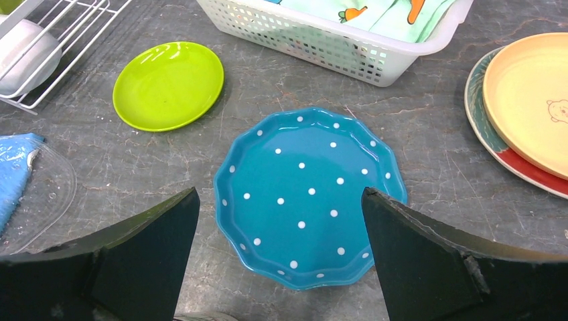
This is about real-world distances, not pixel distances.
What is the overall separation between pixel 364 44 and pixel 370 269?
22.9cm

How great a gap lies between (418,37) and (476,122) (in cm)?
11.4

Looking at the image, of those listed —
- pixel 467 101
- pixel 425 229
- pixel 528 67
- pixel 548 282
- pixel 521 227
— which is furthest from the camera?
pixel 528 67

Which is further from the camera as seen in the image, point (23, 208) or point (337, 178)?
point (23, 208)

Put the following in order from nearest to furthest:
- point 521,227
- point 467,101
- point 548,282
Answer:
point 548,282
point 521,227
point 467,101

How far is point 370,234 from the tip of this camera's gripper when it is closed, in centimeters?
4.8

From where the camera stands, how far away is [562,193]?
27.5 centimetres

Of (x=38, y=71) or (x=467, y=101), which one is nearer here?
(x=467, y=101)

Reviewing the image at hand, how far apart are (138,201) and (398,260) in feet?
1.016

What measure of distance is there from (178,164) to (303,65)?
0.214 meters

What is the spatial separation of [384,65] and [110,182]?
347mm

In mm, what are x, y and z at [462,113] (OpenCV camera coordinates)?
(220, -59, 352)

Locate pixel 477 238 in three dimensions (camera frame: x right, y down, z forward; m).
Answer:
(0.056, 0.022, 0.083)

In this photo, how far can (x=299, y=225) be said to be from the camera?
29.7 centimetres

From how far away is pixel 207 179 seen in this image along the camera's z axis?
1.110 feet

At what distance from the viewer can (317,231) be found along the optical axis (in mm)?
293

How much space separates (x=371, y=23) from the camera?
36.0 centimetres

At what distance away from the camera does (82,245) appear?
76 mm

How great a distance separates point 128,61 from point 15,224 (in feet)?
0.845

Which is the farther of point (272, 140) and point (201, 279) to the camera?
point (272, 140)

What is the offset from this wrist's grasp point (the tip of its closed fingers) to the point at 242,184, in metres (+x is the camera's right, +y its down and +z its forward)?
(-0.042, 0.008, 0.171)

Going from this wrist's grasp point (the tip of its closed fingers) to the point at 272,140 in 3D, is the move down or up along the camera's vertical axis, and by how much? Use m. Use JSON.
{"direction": "up", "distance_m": 0.041}

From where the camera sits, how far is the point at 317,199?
1.009 feet

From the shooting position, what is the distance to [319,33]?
12.50 inches

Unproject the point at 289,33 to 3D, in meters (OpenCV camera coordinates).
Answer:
(0.008, -0.154, 0.348)

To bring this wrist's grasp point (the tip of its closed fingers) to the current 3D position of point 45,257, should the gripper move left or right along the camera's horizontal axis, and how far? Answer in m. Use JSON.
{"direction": "left", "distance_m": 0.049}

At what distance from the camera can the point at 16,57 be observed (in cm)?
35.8
